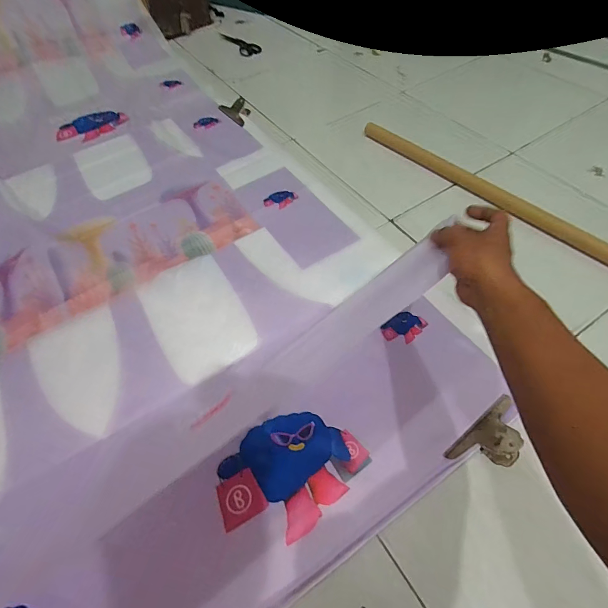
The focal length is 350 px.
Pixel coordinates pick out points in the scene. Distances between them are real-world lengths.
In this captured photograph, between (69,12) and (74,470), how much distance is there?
1.52m

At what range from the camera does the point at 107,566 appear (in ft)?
1.53

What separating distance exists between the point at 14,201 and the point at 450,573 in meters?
1.16

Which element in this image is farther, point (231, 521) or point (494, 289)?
point (231, 521)

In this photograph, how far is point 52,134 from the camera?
1.05 meters

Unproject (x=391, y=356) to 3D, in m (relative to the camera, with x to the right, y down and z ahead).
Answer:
(0.147, 0.087, 0.592)

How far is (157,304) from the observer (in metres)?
0.67

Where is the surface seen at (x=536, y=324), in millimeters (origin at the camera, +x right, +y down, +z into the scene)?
(203, 18, 310)

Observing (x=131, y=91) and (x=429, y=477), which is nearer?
(x=429, y=477)

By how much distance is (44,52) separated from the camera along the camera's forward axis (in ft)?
4.03

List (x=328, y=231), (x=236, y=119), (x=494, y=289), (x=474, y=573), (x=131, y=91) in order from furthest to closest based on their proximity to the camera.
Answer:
(x=131, y=91)
(x=236, y=119)
(x=328, y=231)
(x=474, y=573)
(x=494, y=289)

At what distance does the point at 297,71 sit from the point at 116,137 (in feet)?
2.00

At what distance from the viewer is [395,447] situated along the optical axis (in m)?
0.53

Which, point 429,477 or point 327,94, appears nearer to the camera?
point 429,477

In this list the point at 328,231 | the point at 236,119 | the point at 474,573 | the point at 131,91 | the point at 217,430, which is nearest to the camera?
the point at 474,573

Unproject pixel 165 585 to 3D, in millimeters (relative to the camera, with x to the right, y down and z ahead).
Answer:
(-177, 359, 452)

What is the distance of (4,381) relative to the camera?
2.050ft

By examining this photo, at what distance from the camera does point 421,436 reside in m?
0.53

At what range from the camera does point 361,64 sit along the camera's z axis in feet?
3.74

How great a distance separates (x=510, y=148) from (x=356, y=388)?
2.409 feet

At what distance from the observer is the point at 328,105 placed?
1042 millimetres

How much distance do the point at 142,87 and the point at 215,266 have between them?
83.5 cm

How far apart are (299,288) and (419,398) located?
285 millimetres
